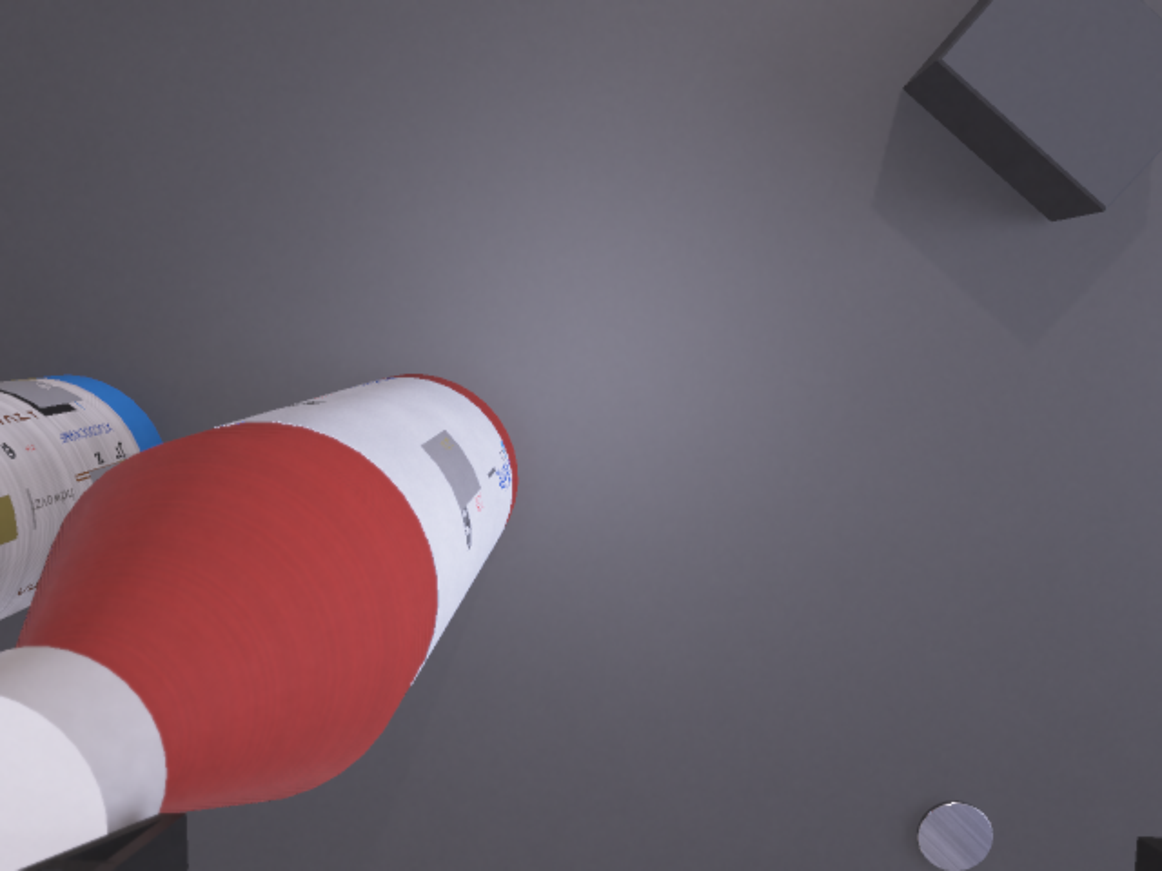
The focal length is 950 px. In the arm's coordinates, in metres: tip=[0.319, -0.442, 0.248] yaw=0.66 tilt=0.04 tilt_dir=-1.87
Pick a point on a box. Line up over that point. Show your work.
Box: at (1052, 97)
Where the gripper would land: (644, 495)
Gap right in the image ≈ 0.105 m
Gap up in the image ≈ 0.117 m
Image right, in the arm's axes = (cos(yaw), sin(yaw)) = (cos(0.66), sin(0.66)) = (0.790, 0.613)
Image up, in the arm's axes = (-sin(yaw), cos(yaw)) = (-0.613, 0.790)
Move = gap right · image right + gap up · image up = 0.105 · (0.790, 0.613) + 0.117 · (-0.613, 0.790) = (0.011, 0.157) m
New position = tip + move = (0.319, -0.442) + (0.011, 0.157) = (0.330, -0.285) m
Distance to move = √(0.011² + 0.157²) = 0.157 m
Already lined up (within 0.02 m)? 0.157 ≥ 0.02, so no
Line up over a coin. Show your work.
Coin: at (954, 835)
Where the gripper would land: (644, 495)
Gap right in the image ≈ 0.105 m
Gap up in the image ≈ -0.112 m
Image right, in the arm's axes = (cos(yaw), sin(yaw)) = (cos(0.66), sin(0.66)) = (0.790, 0.613)
Image up, in the arm's axes = (-sin(yaw), cos(yaw)) = (-0.613, 0.790)
Move = gap right · image right + gap up · image up = 0.105 · (0.790, 0.613) + (-0.112) · (-0.613, 0.790) = (0.152, -0.024) m
New position = tip + move = (0.319, -0.442) + (0.152, -0.024) = (0.471, -0.466) m
Distance to move = √(0.152² + (-0.024)²) = 0.154 m
Already lined up (within 0.02 m)? 0.154 ≥ 0.02, so no
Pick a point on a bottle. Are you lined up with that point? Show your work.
Bottle: at (244, 608)
Where the gripper would land: (644, 495)
Gap right in the image ≈ -0.059 m
Gap up in the image ≈ 0.018 m (as if seen from straight overhead; perspective puts the point's pixel below the landing spot)
Image right, in the arm's axes = (cos(yaw), sin(yaw)) = (cos(0.66), sin(0.66)) = (0.790, 0.613)
Image up, in the arm's axes = (-sin(yaw), cos(yaw)) = (-0.613, 0.790)
Move = gap right · image right + gap up · image up = -0.059 · (0.790, 0.613) + 0.018 · (-0.613, 0.790) = (-0.058, -0.022) m
New position = tip + move = (0.319, -0.442) + (-0.058, -0.022) = (0.261, -0.464) m
Distance to move = √((-0.058)² + (-0.022)²) = 0.062 m
Lined up (within 0.02 m)? 0.062 ≥ 0.02, so no
